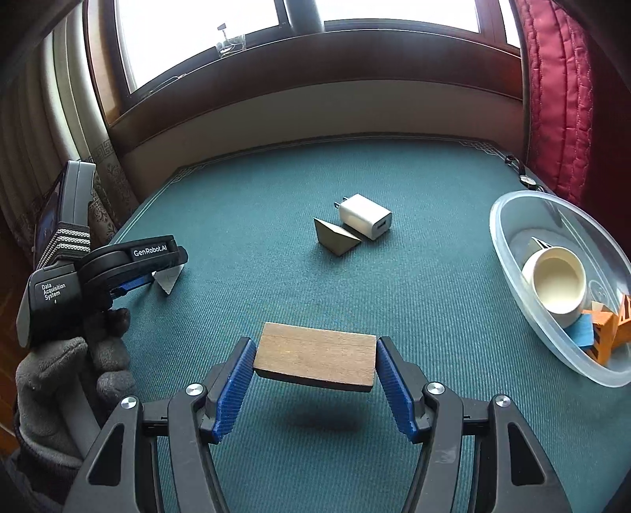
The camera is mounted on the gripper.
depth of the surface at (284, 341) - 11.4cm.
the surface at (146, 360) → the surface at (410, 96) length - 57.1cm.
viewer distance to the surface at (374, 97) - 36.8cm.
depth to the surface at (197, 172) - 44.6cm.
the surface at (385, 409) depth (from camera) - 12.1cm.
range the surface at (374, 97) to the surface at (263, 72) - 22.3cm.
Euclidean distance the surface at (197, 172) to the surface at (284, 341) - 48.6cm.
